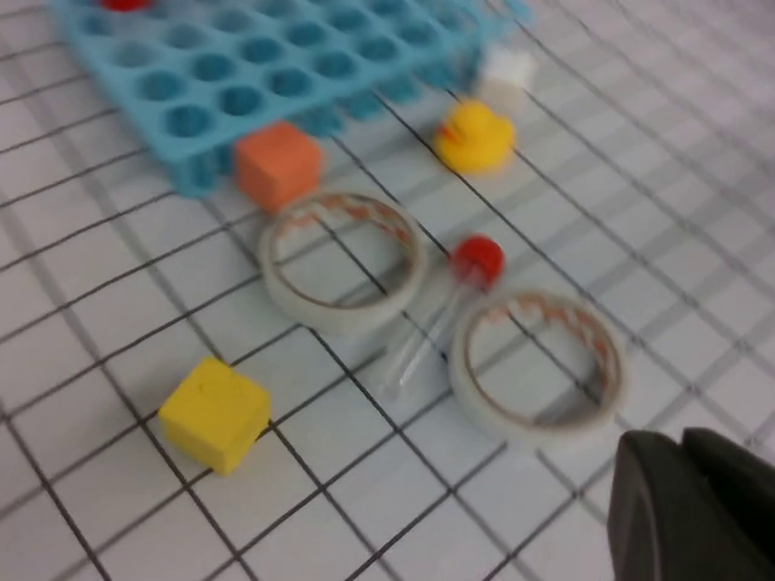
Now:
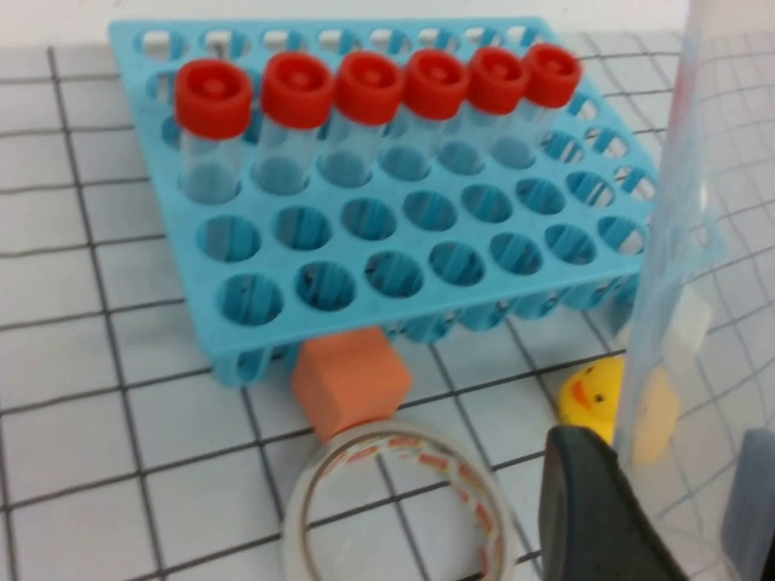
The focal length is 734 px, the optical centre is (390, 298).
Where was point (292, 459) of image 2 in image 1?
[255, 232]
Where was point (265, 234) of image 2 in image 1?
[184, 76]
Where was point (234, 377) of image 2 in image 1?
[193, 185]
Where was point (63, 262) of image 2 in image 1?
[39, 145]
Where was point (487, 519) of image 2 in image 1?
[404, 236]
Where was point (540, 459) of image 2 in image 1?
[434, 194]
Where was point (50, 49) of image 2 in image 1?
out of view
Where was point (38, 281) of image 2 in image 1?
[26, 162]
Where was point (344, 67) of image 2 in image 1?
out of view
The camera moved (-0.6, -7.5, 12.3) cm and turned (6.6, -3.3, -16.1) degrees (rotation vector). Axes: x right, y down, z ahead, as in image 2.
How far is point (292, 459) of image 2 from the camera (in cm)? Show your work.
In image 1: (255, 232)
Lens distortion: small
Corrected for the turn = (255, 232) rotated by (-6.6, 3.3, 16.1) degrees = (310, 287)
Parallax in y = 287 - 459 = -172 px
Pixels from centre = 287 - 298 = -11 px
Depth = (focal length · move down - pixels from centre · move ahead) / parallax = (734 · (-7.5) - (-11) · 12.3) / (-172) = (-5505 - (-135.3)) / (-172) = -5369.7 / (-172) = 31.2 cm
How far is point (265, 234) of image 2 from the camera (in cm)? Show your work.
In image 1: (184, 76)
Lens distortion: small
Corrected for the turn = (184, 76) rotated by (-6.6, 3.3, 16.1) degrees = (289, 127)
Parallax in y = 127 - 234 = -107 px
Pixels from centre = 127 - 298 = -171 px
Depth = (focal length · move down - pixels from centre · move ahead) / parallax = (734 · (-7.5) - (-171) · 12.3) / (-107) = (-5505 - (-2103.3)) / (-107) = -3401.7 / (-107) = 31.8 cm
